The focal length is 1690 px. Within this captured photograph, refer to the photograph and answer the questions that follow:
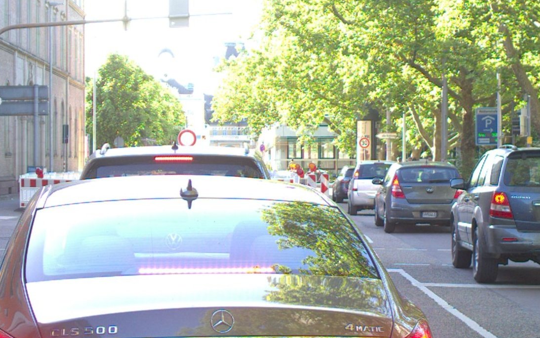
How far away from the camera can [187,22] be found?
4796cm

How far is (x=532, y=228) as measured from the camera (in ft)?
67.1

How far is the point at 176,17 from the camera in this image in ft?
157

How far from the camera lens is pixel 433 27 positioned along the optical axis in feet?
217

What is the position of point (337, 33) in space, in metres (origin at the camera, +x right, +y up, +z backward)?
(2.87, 5.72, -72.00)

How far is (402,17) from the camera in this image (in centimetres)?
6646

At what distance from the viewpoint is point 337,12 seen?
75811 millimetres

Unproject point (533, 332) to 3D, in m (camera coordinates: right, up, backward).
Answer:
(2.40, -1.47, -15.40)

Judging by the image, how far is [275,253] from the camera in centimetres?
640

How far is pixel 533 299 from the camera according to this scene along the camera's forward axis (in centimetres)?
1924

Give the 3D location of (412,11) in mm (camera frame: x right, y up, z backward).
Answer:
(5687, 6257, -67725)

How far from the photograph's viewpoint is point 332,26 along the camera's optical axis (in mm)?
73310
